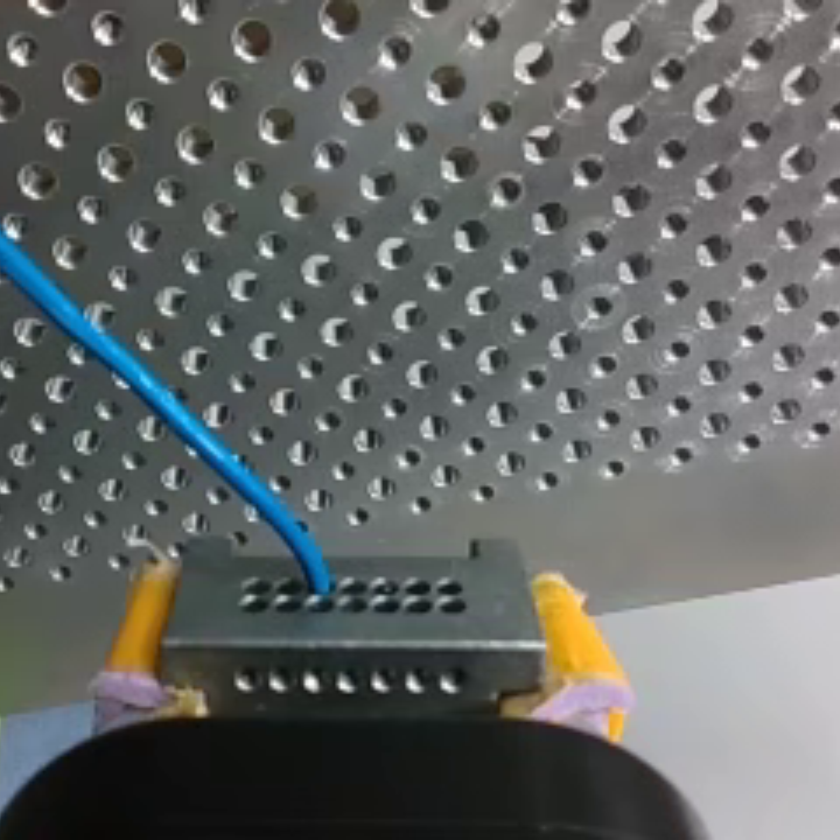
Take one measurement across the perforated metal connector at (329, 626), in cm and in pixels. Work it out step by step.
Real size: about 3.8 cm
Edges: (173, 626), (537, 626)
Size in the image = 537 - 173 = 364 px
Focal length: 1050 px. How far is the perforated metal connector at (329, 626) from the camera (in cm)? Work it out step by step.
Depth = focal length * real size / size in the image = 1050 * 3.8 / 364 = 11.0 cm
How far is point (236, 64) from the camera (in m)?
0.240
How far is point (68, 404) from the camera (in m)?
0.301
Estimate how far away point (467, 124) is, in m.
0.250
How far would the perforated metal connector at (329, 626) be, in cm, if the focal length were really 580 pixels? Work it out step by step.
Depth = focal length * real size / size in the image = 580 * 3.8 / 364 = 6.1 cm
